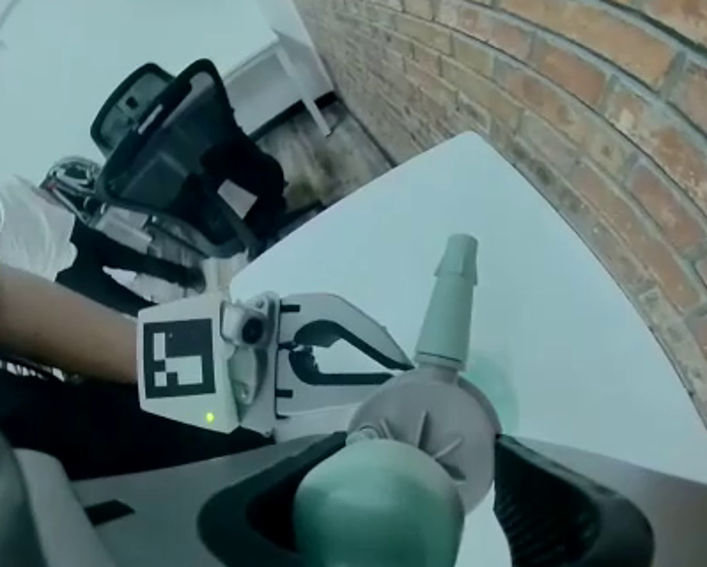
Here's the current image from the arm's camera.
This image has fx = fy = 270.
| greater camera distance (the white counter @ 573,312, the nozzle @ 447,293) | the white counter |
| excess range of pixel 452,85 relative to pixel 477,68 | 102 mm |
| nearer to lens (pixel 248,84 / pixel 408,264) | pixel 408,264 |
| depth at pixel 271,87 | 1853 mm |
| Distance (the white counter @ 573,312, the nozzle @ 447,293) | 320 mm |
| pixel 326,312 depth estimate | 206 mm |
